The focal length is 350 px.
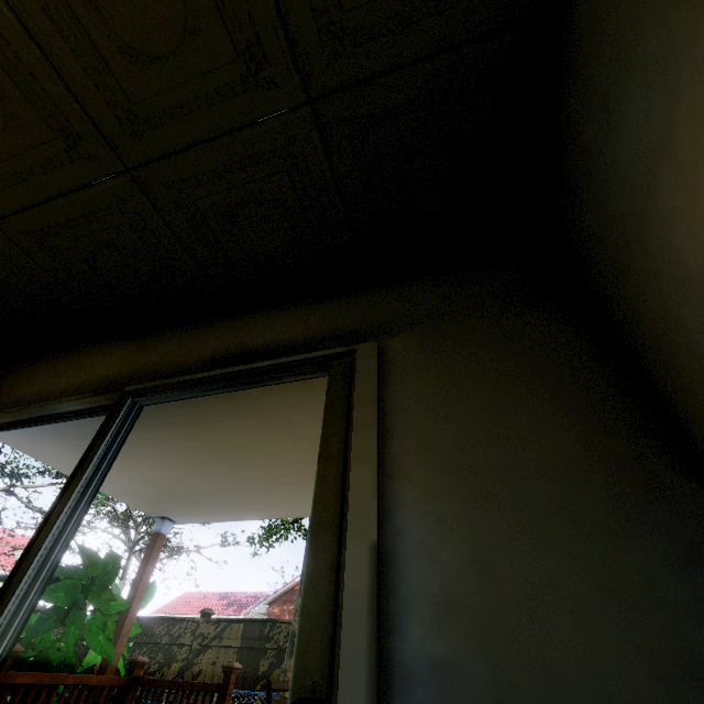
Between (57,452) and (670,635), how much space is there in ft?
15.1

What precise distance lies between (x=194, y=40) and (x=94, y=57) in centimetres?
45

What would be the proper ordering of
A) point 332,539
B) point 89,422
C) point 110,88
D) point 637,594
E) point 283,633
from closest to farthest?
point 637,594 < point 332,539 < point 110,88 < point 89,422 < point 283,633

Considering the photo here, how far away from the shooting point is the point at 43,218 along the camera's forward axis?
201 centimetres

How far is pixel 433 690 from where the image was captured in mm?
836

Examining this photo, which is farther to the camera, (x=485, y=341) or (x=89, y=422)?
(x=89, y=422)

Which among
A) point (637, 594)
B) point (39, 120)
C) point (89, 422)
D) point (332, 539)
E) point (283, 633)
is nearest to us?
point (637, 594)

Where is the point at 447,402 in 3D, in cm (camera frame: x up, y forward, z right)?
(-19, 135, 37)

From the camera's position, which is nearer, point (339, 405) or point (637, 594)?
point (637, 594)

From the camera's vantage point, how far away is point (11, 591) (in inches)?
53.8

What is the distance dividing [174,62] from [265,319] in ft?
4.00

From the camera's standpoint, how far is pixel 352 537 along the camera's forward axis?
109 centimetres

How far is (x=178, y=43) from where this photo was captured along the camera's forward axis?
55.9 inches

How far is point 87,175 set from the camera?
5.98ft

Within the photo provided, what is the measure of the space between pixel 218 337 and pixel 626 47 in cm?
209

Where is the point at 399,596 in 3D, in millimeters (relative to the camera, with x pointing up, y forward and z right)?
(-682, 981, 133)

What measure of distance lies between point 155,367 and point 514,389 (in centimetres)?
196

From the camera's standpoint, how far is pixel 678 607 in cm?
81

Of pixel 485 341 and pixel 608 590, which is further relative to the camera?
pixel 485 341

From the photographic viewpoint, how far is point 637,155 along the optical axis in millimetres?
990

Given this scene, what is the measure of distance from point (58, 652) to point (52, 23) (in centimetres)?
551

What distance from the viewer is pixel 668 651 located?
0.77 m

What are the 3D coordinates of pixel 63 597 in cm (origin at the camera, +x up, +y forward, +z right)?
(-241, 345, -283)
